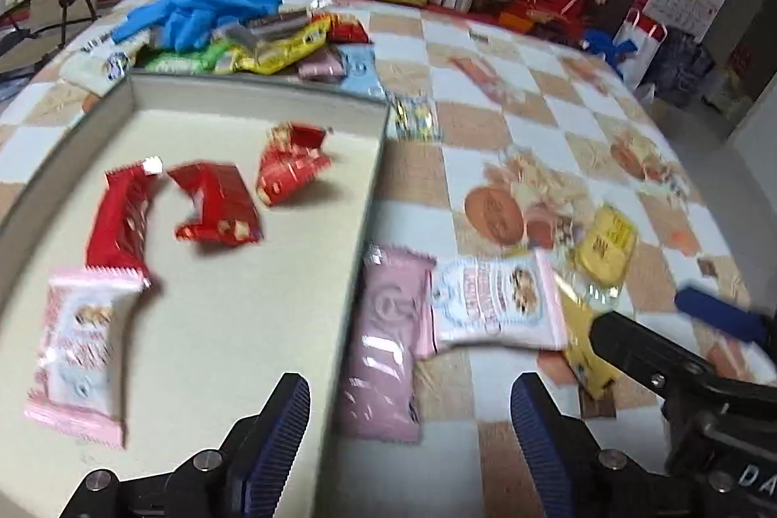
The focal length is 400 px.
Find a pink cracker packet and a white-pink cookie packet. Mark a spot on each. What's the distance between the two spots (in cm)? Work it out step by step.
Pink cracker packet: pixel (78, 357), depth ≈ 12.5 cm
White-pink cookie packet: pixel (494, 298), depth ≈ 19.2 cm
Offset in the image plane ≈ 18.4 cm
Depth offset = 19.2 − 12.5 = 6.7 cm
Total distance = √(offset in the image plane² + depth offset²) = √(18.4² + 6.7²) = 19.6 cm
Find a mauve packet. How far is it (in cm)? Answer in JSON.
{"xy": [387, 344], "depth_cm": 17.4}
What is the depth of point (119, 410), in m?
0.14
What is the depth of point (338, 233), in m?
0.21
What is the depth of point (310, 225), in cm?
21.3
